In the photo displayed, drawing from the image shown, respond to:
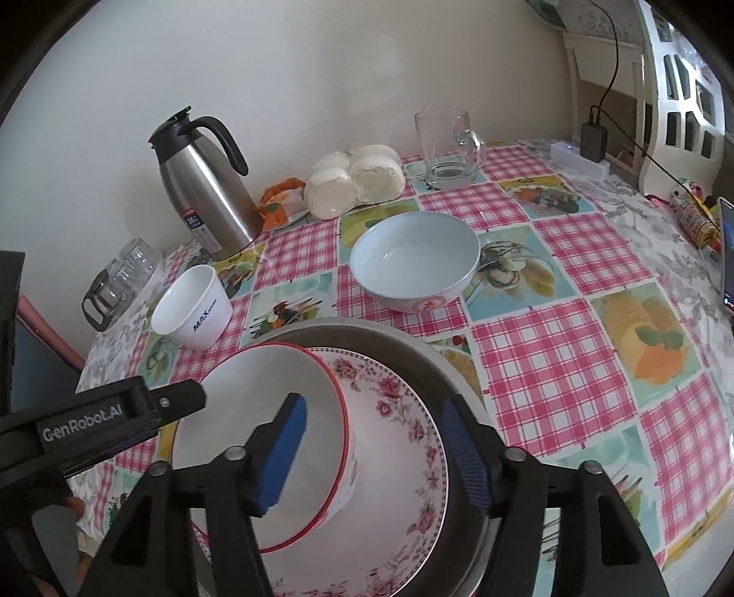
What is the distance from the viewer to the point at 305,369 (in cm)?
14.6

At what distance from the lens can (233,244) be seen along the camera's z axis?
433mm

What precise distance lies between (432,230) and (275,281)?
210 millimetres

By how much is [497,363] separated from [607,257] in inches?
7.82

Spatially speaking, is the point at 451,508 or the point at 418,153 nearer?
the point at 451,508

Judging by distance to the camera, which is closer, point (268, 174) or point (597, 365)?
point (597, 365)

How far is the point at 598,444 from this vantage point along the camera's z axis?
0.468 feet

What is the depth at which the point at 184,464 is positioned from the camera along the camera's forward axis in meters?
0.122

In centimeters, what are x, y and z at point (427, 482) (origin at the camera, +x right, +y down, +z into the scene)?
(3.0, 8.6, 13.3)

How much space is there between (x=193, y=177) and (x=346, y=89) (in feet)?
1.083

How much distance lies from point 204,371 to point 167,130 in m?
0.371

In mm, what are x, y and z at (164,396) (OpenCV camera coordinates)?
(-103, 36, 108)

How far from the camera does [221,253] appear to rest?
1.437ft

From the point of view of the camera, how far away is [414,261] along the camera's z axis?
0.844ft

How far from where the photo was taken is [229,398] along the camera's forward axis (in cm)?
15.7

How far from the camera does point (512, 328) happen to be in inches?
8.79

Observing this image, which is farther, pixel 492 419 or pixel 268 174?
pixel 268 174

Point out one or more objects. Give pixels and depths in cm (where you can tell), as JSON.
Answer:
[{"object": "red-rimmed bowl", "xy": [317, 436]}, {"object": "pale blue bowl", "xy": [415, 259], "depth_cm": 25.8}, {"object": "plain cream wall", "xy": [298, 69]}, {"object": "floral bowl", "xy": [404, 441], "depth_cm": 15.8}, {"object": "steel thermos jug", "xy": [206, 188], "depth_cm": 35.4}, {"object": "metal basin", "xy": [413, 348], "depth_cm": 17.2}]
